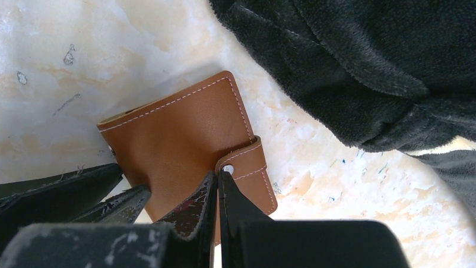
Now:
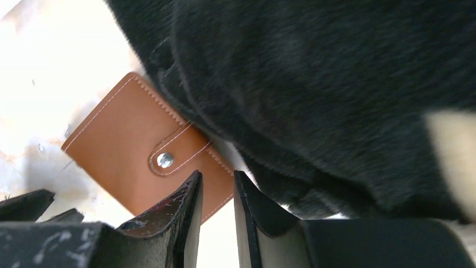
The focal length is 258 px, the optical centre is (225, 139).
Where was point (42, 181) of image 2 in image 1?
[21, 129]
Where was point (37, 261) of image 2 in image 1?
on the gripper
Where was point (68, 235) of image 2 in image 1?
on the gripper
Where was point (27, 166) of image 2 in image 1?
out of view
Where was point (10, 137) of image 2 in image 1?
out of view
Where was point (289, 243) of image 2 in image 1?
on the gripper
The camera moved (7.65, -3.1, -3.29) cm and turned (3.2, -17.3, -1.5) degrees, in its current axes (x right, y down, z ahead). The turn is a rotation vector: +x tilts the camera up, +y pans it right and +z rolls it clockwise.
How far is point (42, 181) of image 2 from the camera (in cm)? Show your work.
In image 1: (21, 129)
Lens distortion: small
With the camera's turn undone = (21, 129) rotated by (-3.2, 17.3, 1.5) degrees = (126, 140)
Parallax in x = 126 - 42 = 84 px
Pixels from centre = 126 - 225 = -99 px
Depth = (focal length × move right - pixels from centre × move ahead) / parallax = (258 × 7.65 - (-99) × (-3.29)) / 84 = (1973.7 - 325.71) / 84 = 1647.99 / 84 = 19.6 cm
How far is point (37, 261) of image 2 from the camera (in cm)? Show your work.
In image 1: it moves with the camera, so can't triangulate
Depth ≈ 3.0 cm
